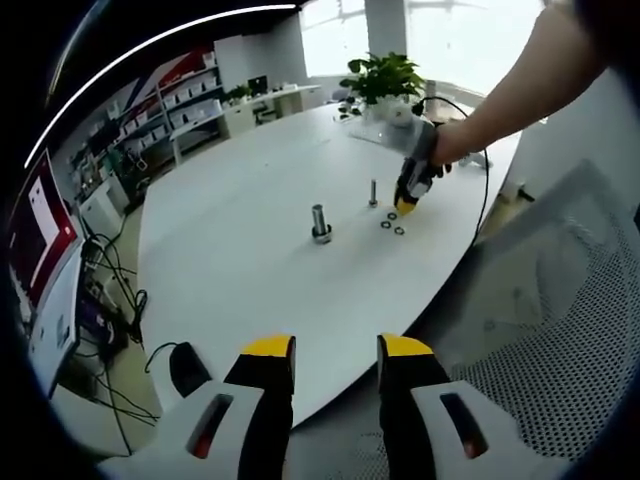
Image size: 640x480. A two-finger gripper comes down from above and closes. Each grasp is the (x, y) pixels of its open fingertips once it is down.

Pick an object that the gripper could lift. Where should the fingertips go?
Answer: [[362, 193], [384, 192]]

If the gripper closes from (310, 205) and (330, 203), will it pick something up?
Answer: No

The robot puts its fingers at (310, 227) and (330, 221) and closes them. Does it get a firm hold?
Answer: Yes

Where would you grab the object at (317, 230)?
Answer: [[307, 226], [332, 220]]

